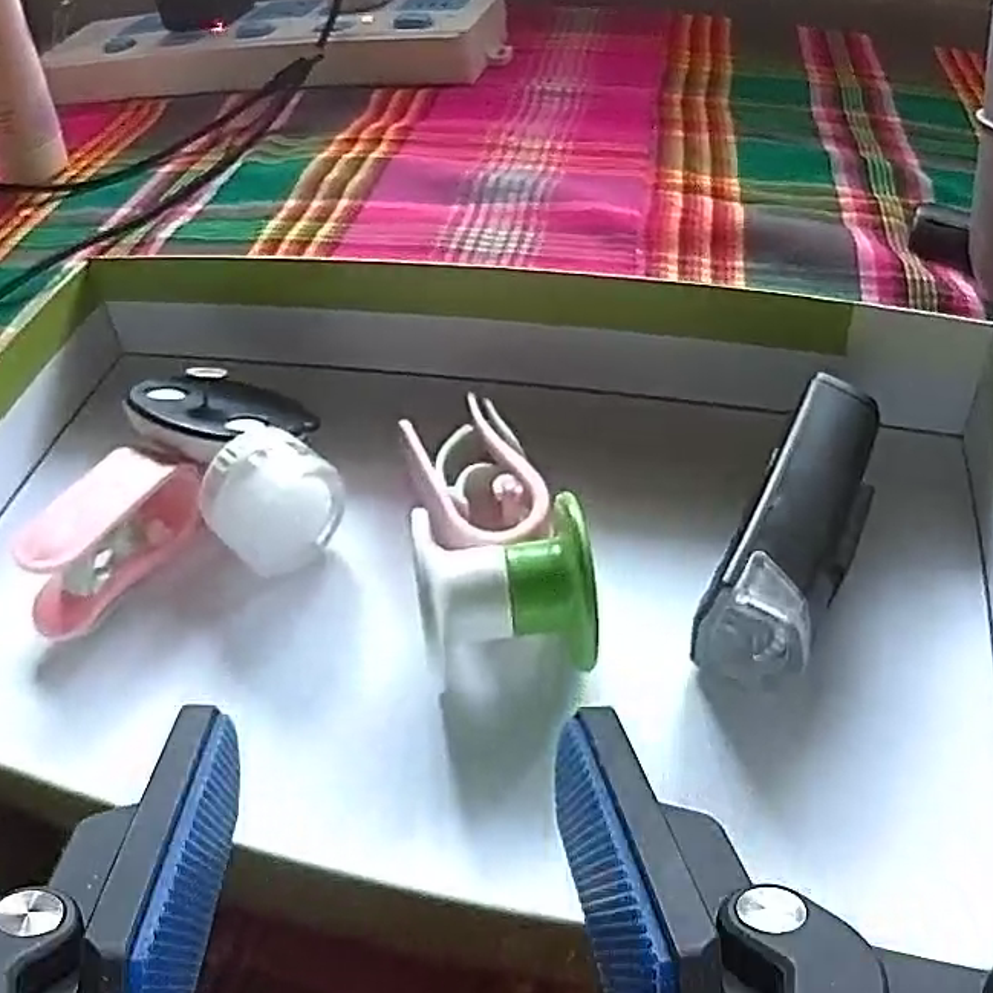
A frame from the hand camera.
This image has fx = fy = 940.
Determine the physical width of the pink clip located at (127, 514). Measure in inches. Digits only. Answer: 1.0
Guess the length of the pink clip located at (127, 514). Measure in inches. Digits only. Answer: 1.8
